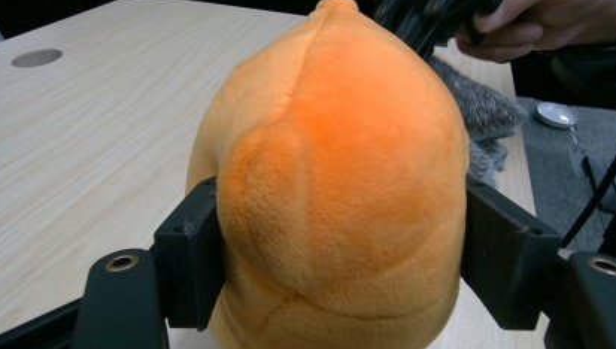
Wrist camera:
What's the camera depth reading for point column 196, row 264 in millimetres?
68 mm
Let me know the depth of point column 248, row 123. [millimetres]
73 mm
what depth is point column 573, row 178 at
[millimetres]
1179 mm
Pick the farther one: point column 573, row 51 or point column 354, row 261.
Point column 573, row 51
